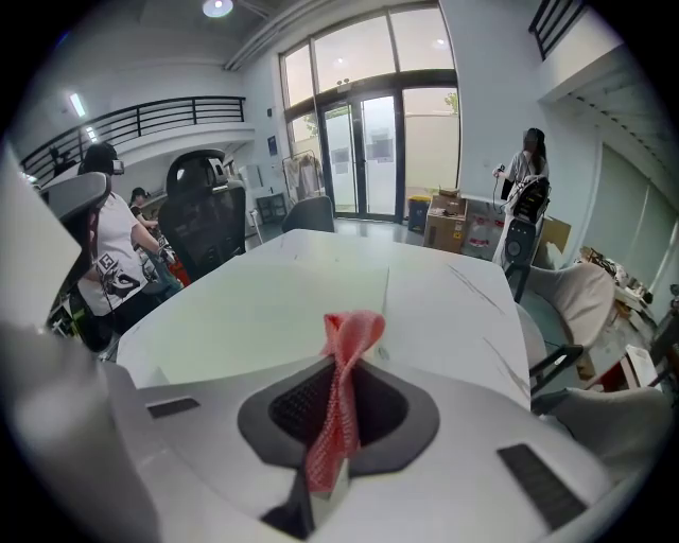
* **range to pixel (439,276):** 11.9 in.
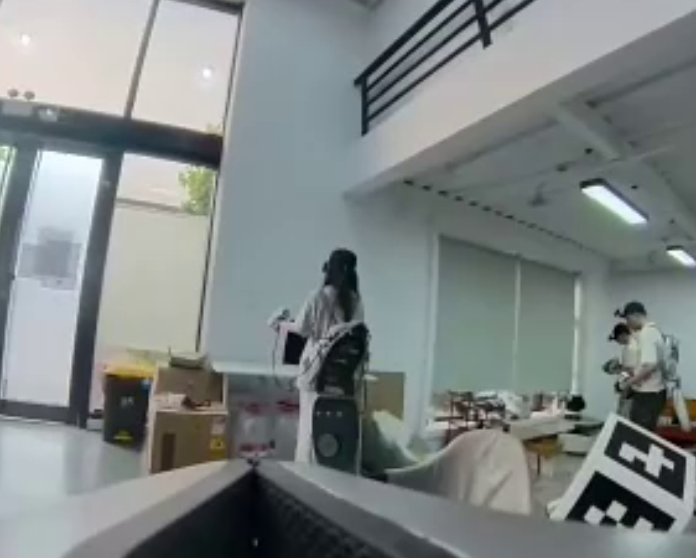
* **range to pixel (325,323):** 84.2 in.
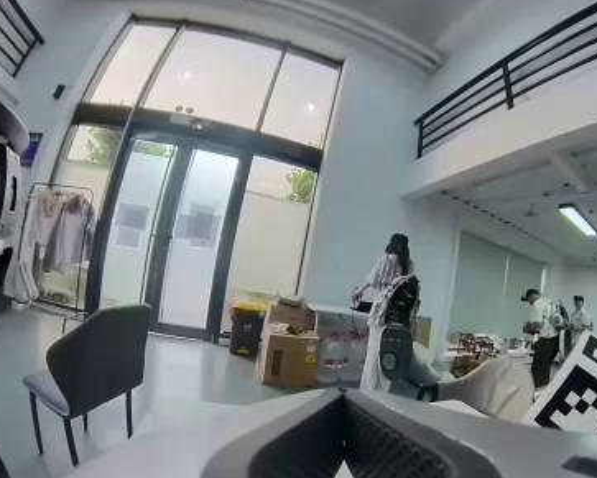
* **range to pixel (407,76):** 143.0 in.
